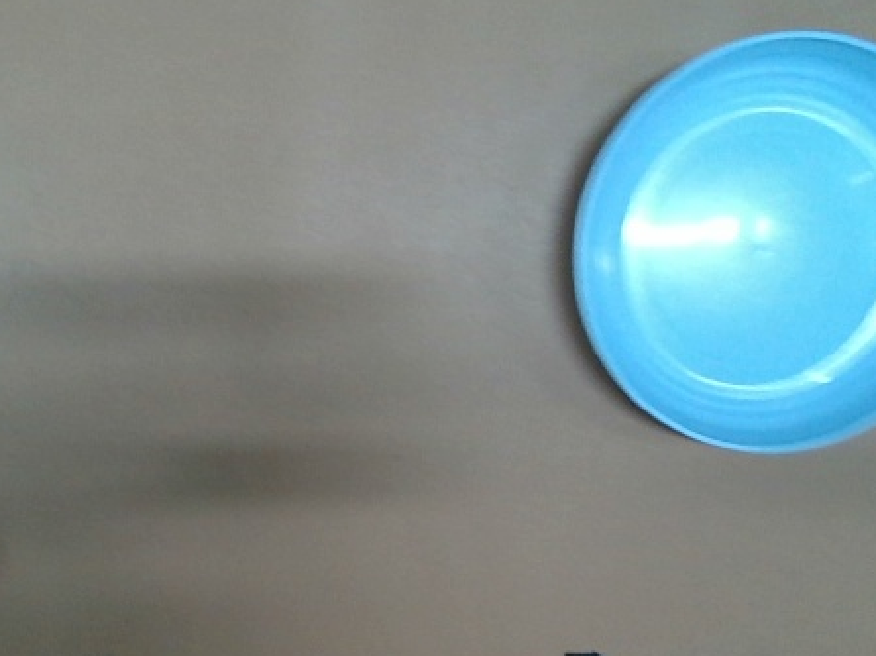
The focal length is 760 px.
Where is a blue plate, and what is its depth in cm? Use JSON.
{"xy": [786, 232], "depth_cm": 37.9}
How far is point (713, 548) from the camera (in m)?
0.41
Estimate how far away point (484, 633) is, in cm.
42.2
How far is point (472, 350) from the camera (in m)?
0.40
